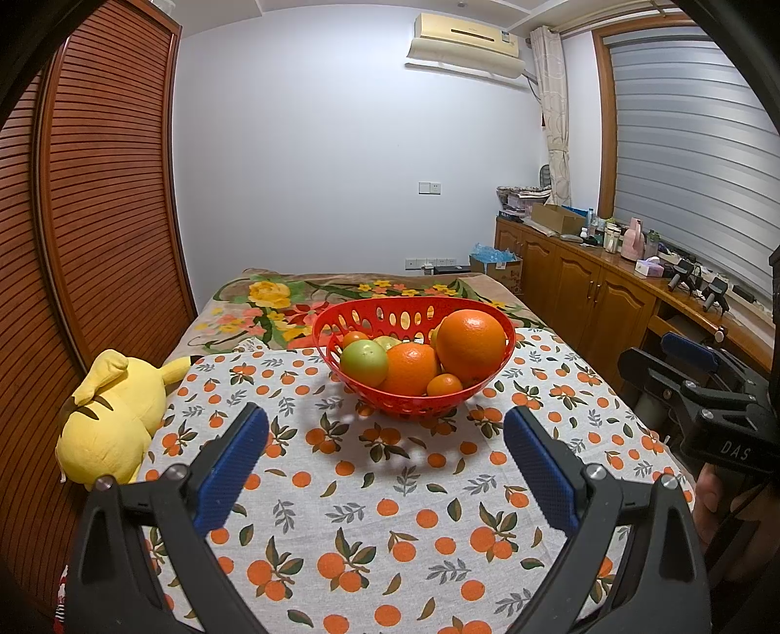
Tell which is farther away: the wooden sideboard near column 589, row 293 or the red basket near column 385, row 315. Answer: wooden sideboard
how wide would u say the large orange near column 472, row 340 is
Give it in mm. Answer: 77
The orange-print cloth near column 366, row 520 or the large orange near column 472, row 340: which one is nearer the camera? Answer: orange-print cloth
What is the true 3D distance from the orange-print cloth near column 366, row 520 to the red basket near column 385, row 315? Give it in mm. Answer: 304
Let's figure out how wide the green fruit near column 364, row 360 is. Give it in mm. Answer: 49
